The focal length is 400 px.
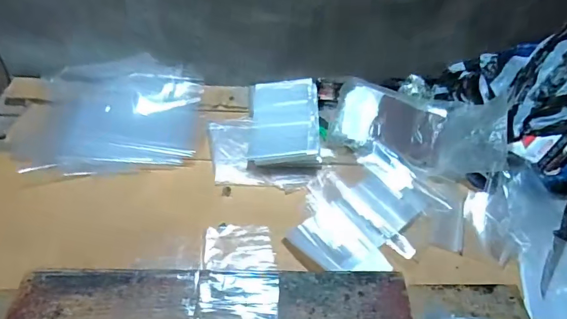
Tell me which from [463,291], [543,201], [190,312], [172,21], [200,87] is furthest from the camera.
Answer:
[200,87]

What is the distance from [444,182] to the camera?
66.2 centimetres

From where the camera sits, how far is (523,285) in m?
0.567

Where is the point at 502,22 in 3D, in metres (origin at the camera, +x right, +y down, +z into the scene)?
(0.370, -0.232, 0.680)

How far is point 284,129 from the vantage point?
28.18 inches

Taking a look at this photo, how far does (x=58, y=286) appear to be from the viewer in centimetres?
49.6

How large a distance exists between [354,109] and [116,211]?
1.429 ft

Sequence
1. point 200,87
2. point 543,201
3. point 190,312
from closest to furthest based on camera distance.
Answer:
point 190,312
point 543,201
point 200,87

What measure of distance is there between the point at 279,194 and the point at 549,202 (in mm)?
418

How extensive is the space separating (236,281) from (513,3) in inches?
24.46

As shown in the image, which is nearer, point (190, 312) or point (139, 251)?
point (190, 312)

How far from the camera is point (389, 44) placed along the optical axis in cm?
73.6

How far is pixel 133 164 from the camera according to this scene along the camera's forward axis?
0.660 meters

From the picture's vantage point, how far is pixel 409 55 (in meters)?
0.740

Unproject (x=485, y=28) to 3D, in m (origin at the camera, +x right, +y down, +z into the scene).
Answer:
(0.347, -0.226, 0.692)

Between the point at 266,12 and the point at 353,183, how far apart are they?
33.7cm

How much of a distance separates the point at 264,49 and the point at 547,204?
53.8 centimetres

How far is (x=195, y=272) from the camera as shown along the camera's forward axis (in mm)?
515

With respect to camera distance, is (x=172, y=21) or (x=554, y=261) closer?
(x=554, y=261)

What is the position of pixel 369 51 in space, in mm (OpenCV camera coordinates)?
(160, -201, 747)

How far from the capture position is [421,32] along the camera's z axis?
718mm

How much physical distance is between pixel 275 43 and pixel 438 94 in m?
0.317
